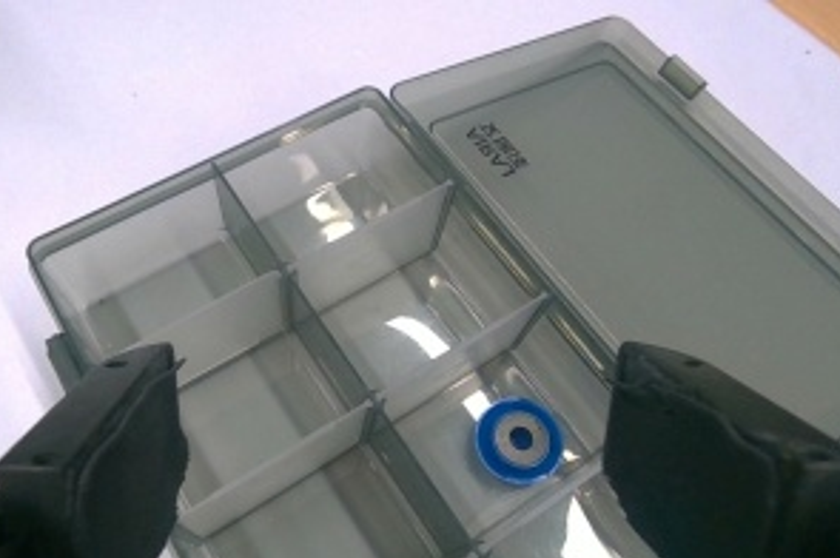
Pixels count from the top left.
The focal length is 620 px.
Operator: Jaw opening for the blue disc at (516,434)?
1. 2.8 centimeters 2. 0.3 centimeters 3. 0.6 centimeters 4. 1.3 centimeters
Robot: 1.
Operator: Which object, the lid at (696,251) or the blue disc at (516,434), has more distance to the camera?
1. the lid 2. the blue disc
Robot: 1.
